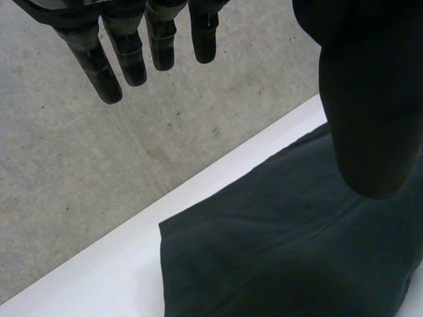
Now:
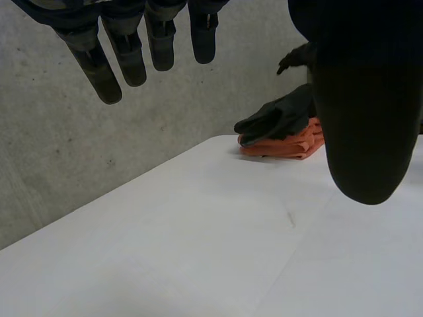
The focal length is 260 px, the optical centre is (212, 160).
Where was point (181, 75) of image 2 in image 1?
[271, 35]
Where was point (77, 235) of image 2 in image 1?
[196, 191]
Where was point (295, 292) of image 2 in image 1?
out of view
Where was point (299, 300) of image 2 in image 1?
out of view
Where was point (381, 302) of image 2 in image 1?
out of view
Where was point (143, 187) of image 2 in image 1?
[250, 148]
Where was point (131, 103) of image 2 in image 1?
[226, 71]
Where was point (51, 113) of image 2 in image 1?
[159, 92]
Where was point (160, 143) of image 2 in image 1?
[261, 108]
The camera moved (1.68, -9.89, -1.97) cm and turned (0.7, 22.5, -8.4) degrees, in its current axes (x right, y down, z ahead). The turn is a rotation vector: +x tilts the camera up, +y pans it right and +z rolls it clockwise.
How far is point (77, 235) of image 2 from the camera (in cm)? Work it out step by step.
In image 1: (196, 191)
Lens distortion: small
With the camera's turn undone = (196, 191) rotated by (-0.7, -22.5, 8.4) degrees = (80, 187)
Shift in y = 187 - 235 = -48 px
Pixels from centre = 187 - 160 = 27 px
Depth = (focal length · move down - pixels from centre · move ahead) / shift = (260 · (-9.89) - 27 · (-1.97)) / (-48) = (-2571.4 - (-53.19)) / (-48) = -2518.21 / (-48) = 52.5 cm
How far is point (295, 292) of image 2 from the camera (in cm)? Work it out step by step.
In image 1: out of view, so can't triangulate
Depth by eye ≈ 28.9 cm
